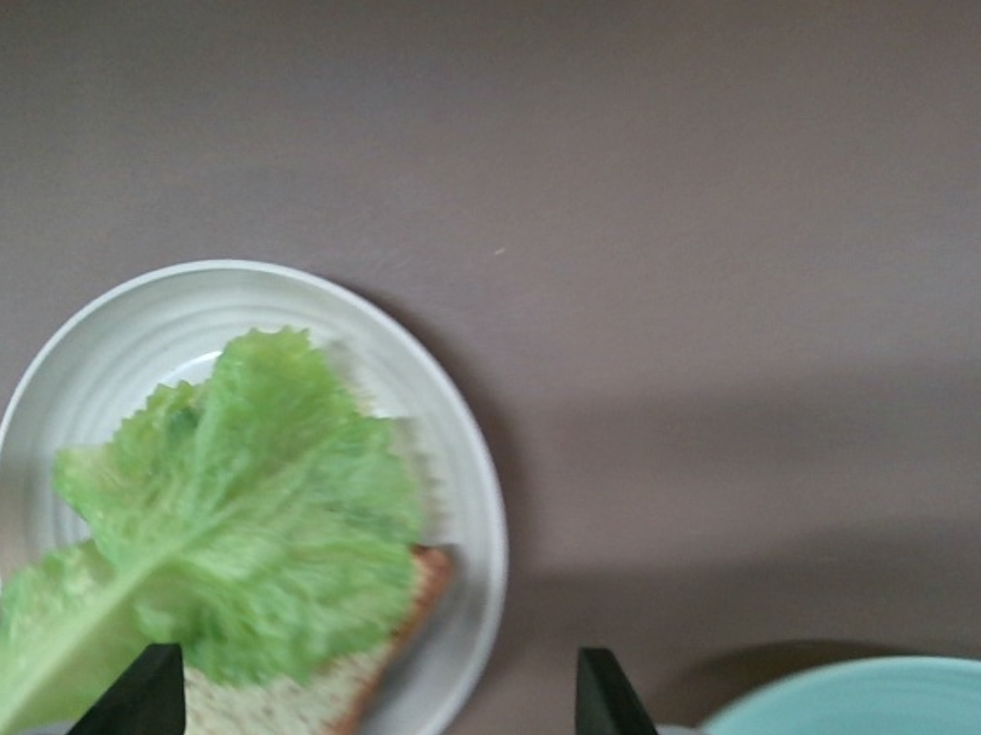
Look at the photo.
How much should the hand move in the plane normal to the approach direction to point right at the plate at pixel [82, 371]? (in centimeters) Left 12.5 cm, up 6.6 cm.
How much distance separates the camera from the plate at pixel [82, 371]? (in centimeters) Roughly 26.1 cm.
